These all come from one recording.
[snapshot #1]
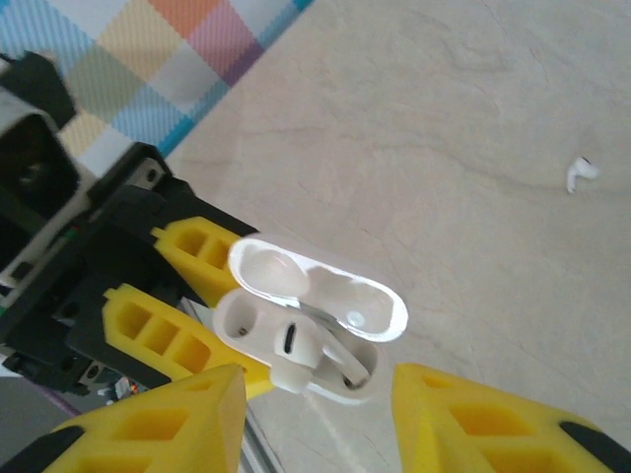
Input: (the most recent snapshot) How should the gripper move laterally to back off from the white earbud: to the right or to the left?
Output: left
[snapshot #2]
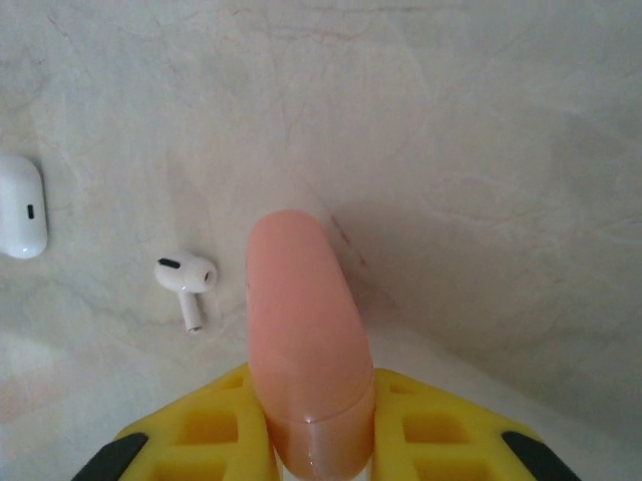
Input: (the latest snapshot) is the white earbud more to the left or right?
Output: left
